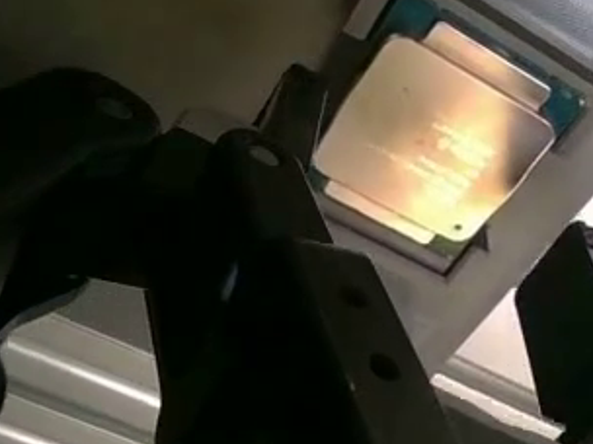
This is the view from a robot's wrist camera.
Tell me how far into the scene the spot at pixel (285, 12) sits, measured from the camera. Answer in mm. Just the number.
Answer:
166
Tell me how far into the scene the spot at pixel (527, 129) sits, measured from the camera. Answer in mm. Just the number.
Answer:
156
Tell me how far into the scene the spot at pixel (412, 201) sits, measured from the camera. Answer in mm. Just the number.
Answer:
171
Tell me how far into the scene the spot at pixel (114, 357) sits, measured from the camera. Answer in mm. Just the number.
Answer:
241
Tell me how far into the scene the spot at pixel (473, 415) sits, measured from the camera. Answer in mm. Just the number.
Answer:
86
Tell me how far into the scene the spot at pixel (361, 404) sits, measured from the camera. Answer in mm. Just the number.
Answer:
72
